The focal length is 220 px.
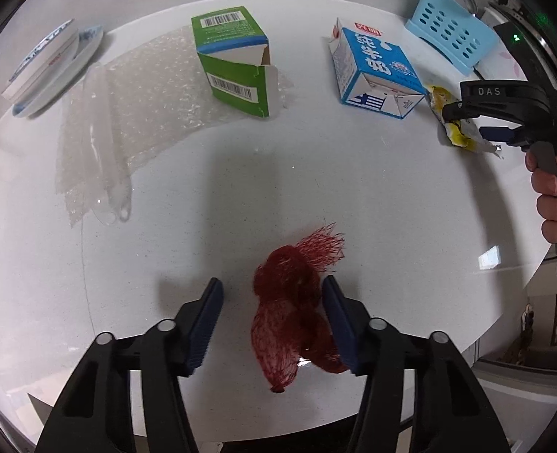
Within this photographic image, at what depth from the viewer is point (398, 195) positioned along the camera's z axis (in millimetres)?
150

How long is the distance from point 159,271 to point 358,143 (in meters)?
0.17

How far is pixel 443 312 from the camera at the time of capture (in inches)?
5.24

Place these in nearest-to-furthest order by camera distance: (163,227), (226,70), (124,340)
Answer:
(124,340)
(226,70)
(163,227)

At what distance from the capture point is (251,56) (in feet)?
0.38

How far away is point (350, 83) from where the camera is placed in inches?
5.55

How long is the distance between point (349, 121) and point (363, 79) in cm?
3.7

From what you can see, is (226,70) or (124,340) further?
(226,70)

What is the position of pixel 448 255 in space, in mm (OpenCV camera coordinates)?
(140, 23, 144)

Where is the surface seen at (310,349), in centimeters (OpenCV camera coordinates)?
(1.7, 6.3, 10.1)

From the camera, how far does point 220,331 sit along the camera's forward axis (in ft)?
0.39

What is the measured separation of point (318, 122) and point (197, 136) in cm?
9.1

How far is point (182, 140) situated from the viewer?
0.14m

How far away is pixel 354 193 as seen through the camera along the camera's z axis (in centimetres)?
14.6

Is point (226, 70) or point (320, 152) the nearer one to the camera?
point (226, 70)

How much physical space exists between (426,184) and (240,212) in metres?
0.15

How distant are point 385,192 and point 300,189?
6.3 cm

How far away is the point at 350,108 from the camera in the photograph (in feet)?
0.54

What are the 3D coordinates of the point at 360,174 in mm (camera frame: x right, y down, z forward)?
(58, -37, 150)

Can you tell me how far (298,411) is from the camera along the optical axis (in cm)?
11.1

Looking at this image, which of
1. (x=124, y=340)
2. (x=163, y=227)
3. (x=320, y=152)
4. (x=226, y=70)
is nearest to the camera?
(x=124, y=340)

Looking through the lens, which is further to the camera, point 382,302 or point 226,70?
point 382,302

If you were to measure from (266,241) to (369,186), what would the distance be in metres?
0.08
